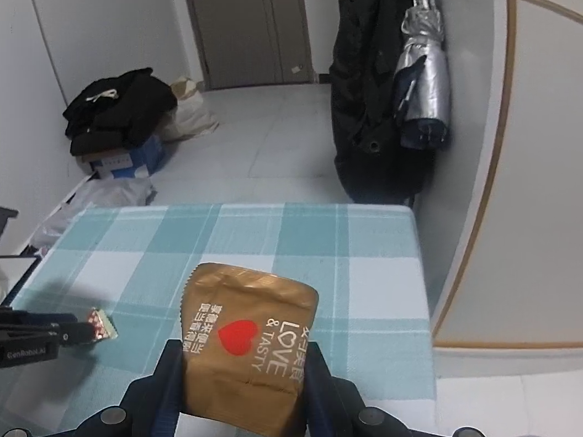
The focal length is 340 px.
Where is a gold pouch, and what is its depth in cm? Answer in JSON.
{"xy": [248, 349], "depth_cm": 11.4}
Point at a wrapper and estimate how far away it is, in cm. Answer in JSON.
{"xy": [102, 325], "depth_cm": 28.6}
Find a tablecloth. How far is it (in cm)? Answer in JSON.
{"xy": [367, 277], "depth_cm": 28.7}
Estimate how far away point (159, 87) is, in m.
1.304
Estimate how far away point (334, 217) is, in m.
0.352
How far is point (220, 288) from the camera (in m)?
0.130
